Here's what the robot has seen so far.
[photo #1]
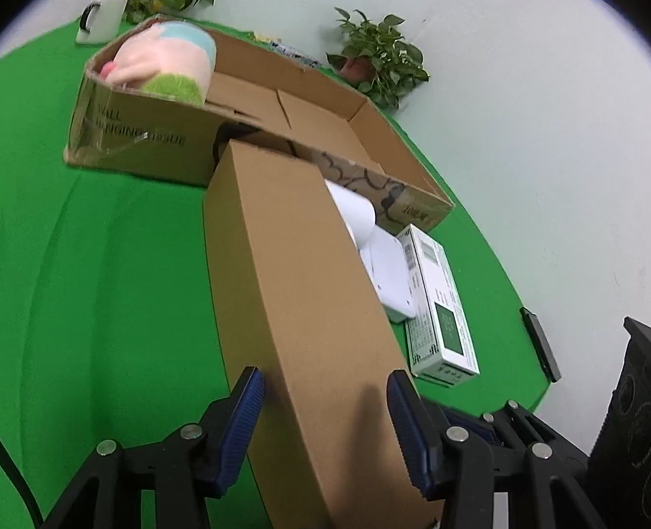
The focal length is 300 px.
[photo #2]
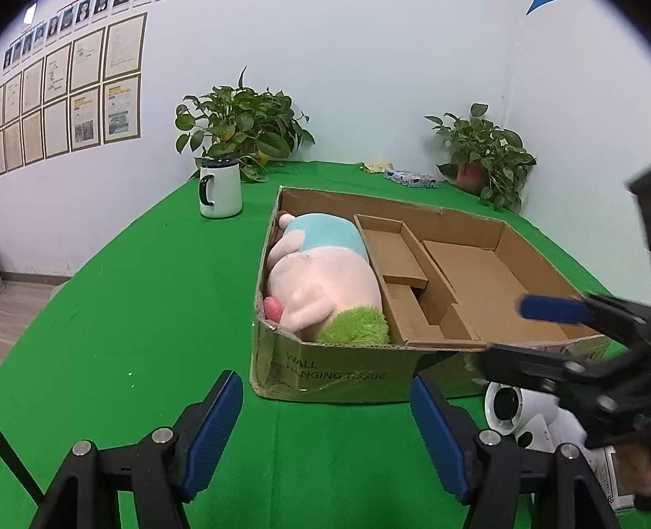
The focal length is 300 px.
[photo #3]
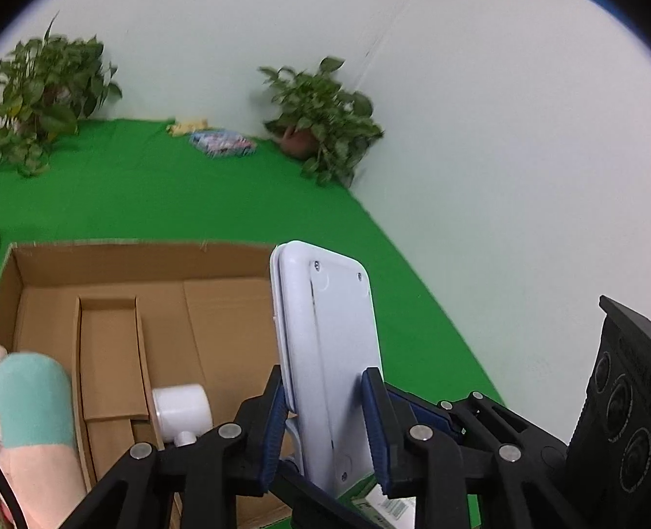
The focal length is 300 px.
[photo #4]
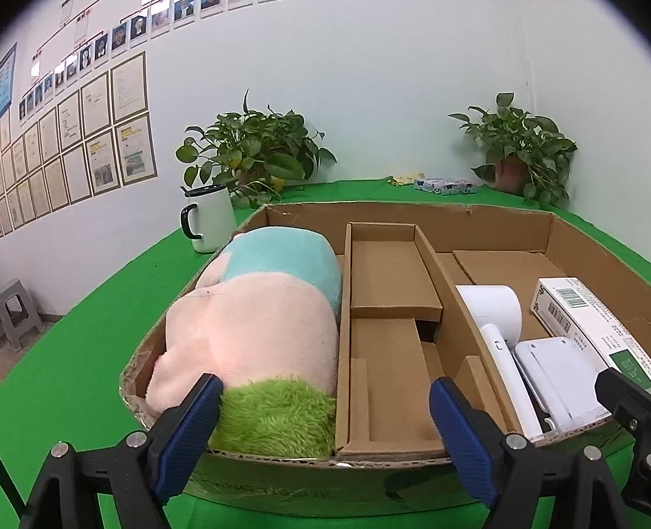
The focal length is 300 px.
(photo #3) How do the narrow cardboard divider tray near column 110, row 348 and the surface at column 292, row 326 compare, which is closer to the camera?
the surface at column 292, row 326
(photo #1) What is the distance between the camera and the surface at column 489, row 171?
76.4cm
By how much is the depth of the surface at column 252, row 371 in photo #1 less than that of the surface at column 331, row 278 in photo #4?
8.4cm
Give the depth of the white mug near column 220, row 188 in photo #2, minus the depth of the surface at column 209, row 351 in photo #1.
37.8cm
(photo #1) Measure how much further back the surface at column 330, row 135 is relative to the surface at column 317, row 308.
32.7cm
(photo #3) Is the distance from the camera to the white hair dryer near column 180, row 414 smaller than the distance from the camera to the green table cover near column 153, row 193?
yes
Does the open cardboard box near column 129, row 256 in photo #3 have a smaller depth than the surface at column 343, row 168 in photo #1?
no
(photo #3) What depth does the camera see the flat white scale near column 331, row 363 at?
11.3cm
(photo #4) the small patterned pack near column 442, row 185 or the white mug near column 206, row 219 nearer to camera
the white mug
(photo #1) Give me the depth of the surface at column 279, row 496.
9.9cm
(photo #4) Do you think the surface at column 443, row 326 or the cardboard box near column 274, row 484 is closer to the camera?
the cardboard box near column 274, row 484
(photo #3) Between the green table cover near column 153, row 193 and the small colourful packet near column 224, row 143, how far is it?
34.7cm
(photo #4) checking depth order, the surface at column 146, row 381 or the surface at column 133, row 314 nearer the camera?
the surface at column 146, row 381
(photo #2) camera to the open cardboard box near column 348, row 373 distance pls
20.8cm
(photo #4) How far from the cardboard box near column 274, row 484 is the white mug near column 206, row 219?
44.6cm
